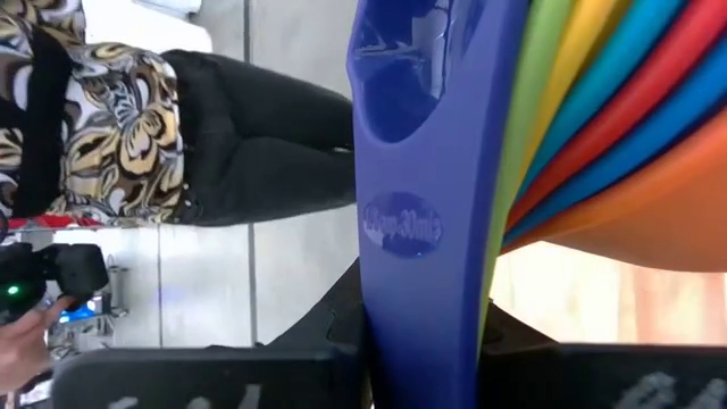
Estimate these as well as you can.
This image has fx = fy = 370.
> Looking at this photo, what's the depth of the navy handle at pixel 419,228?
Relative to the camera, the navy handle at pixel 419,228 sits at a depth of 2.4 inches.
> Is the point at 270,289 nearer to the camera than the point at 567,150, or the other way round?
Comparing the point at 567,150 and the point at 270,289, the smaller distance from the camera belongs to the point at 567,150.
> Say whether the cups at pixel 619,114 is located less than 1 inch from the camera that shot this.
No
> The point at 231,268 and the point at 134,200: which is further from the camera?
Between the point at 134,200 and the point at 231,268, the one that lies farther from the camera is the point at 231,268.
